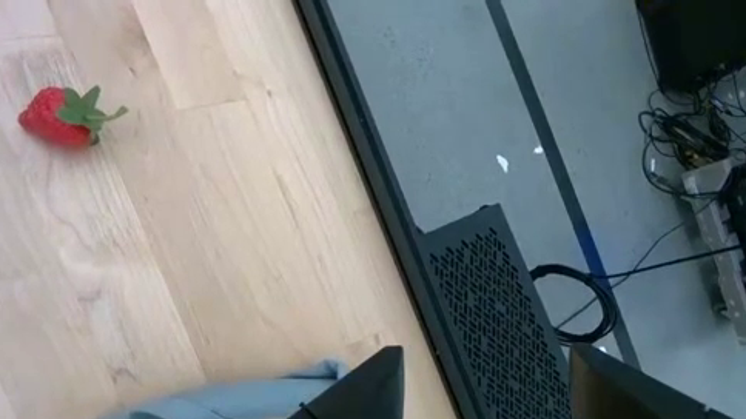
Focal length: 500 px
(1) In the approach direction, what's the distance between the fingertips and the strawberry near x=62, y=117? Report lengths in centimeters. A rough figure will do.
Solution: Roughly 20 cm.
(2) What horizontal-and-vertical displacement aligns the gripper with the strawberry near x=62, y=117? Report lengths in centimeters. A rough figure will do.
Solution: Move 22 cm left and 4 cm up to align with the strawberry near x=62, y=117.
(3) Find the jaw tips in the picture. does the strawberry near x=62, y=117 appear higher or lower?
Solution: The strawberry near x=62, y=117 is higher in the picture.
